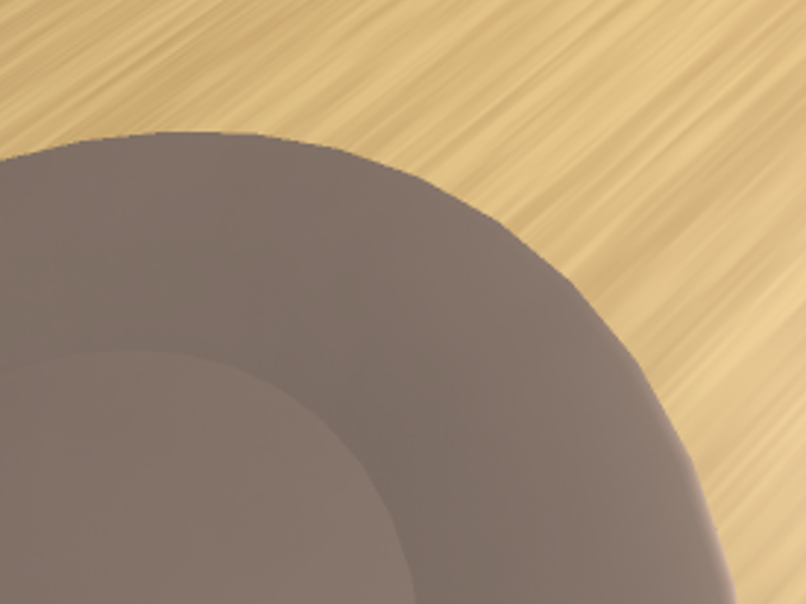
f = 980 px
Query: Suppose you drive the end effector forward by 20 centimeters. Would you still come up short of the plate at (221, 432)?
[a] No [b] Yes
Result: a
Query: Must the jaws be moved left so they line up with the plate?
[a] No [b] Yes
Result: b
